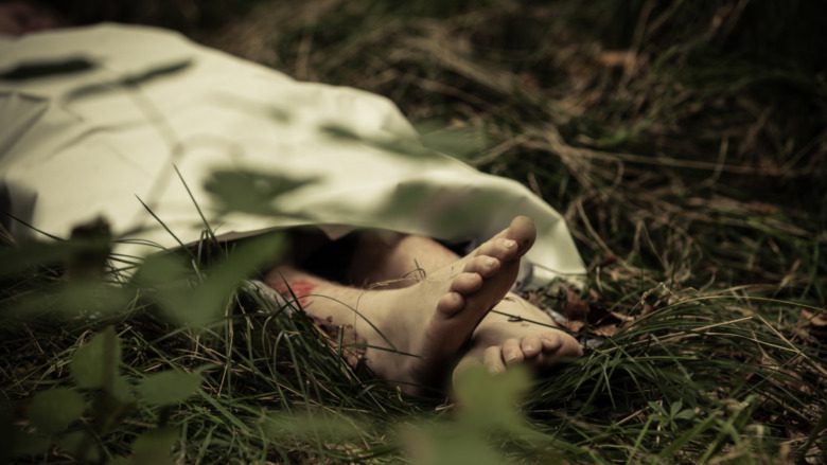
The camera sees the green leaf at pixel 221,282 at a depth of 36.9 cm.
